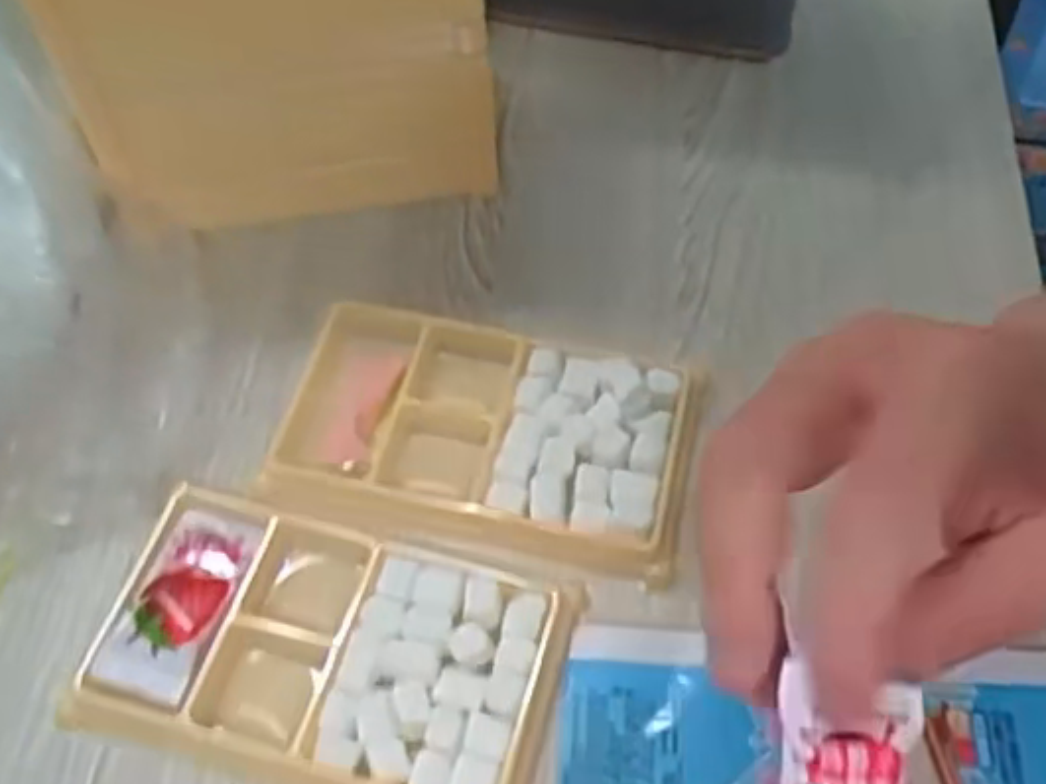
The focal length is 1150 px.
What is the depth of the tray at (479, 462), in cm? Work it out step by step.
Endpoints: (284, 414), (686, 492)
Real span ≈ 13.3 cm
Span in pixels = √((686 − 284)² + (492 − 414)²) = 409 px
Distance from the camera = focal length × real span ÷ span in pixels = 1150 × 13.3 ÷ 409 = 37.4 cm
